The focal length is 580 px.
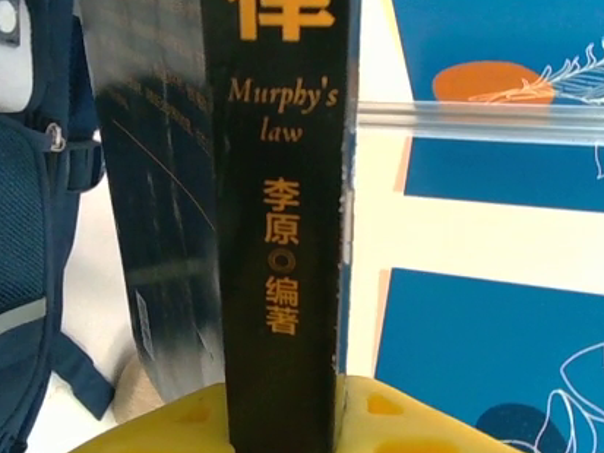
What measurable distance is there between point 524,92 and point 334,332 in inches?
31.77

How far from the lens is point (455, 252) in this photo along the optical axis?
813 mm

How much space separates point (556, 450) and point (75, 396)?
0.570 m

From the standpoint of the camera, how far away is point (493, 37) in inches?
27.12

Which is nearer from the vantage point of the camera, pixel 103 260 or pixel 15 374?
pixel 15 374

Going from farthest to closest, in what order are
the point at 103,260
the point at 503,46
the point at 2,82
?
the point at 503,46 → the point at 103,260 → the point at 2,82

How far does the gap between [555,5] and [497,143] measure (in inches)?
10.21

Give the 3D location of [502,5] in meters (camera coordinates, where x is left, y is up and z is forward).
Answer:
(-0.222, 0.246, 0.632)

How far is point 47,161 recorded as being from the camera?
0.292m

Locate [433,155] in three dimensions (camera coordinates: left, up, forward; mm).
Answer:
(-197, 107, 869)

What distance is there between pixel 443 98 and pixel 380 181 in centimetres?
15.2

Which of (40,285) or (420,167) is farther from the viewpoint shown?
(420,167)

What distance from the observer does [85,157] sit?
1.081 ft

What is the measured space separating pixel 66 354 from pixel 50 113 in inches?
6.91

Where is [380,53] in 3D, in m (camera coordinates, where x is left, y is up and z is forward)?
(-0.105, 0.231, 0.760)

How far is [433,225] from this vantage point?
0.833m

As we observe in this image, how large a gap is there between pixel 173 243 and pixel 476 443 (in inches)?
3.40

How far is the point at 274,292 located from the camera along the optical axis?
0.065 m

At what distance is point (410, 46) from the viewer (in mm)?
732

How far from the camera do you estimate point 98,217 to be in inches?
15.93

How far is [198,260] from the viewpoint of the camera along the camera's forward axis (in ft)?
0.412

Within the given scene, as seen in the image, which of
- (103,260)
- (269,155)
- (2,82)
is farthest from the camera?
(103,260)

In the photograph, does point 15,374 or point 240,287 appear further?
point 15,374
